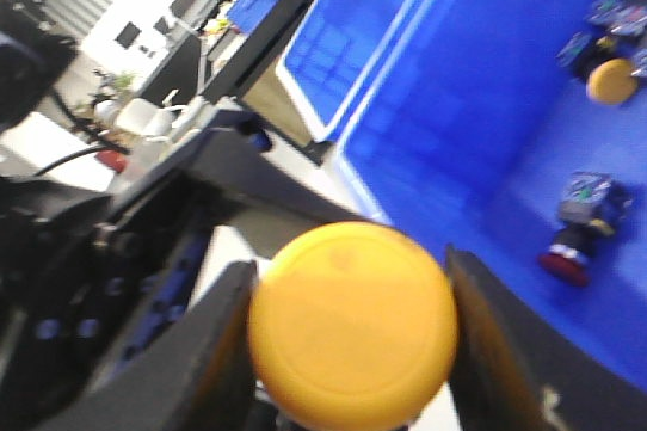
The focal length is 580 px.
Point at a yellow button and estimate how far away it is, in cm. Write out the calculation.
Position in the image: (352, 320)
Endpoints: (248, 329), (457, 329)
Size in pixels = 457 − 248 = 209 px
True size ≈ 3.5 cm
Distance = focal length × true size ÷ size in pixels = 580 × 3.5 ÷ 209 = 9.7 cm
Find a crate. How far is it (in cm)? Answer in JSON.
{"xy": [464, 140], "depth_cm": 54.2}
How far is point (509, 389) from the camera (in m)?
0.08
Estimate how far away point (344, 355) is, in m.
0.09
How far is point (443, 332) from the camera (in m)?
0.10
